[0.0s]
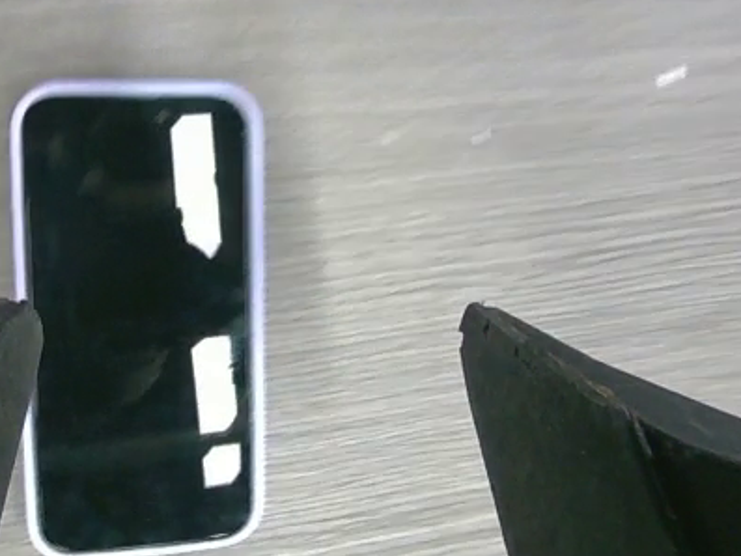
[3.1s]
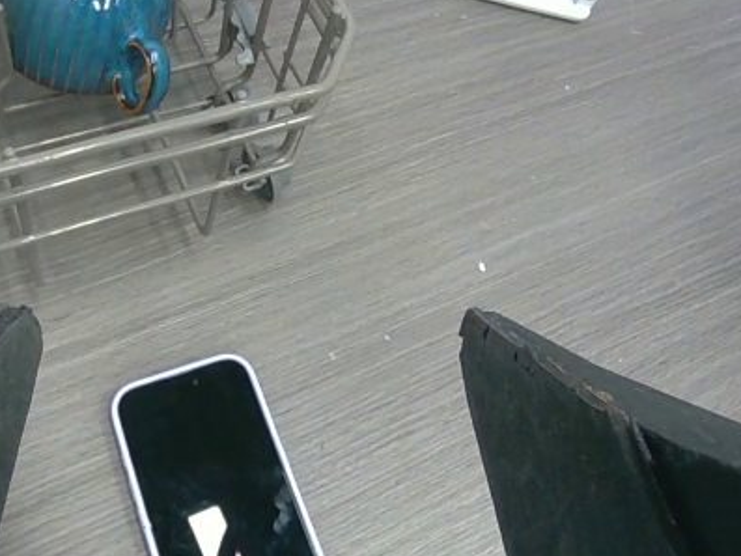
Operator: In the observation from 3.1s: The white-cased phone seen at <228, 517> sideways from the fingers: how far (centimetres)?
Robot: Left 1.3cm.
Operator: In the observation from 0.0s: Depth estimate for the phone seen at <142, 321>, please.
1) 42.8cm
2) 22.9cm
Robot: 2) 22.9cm
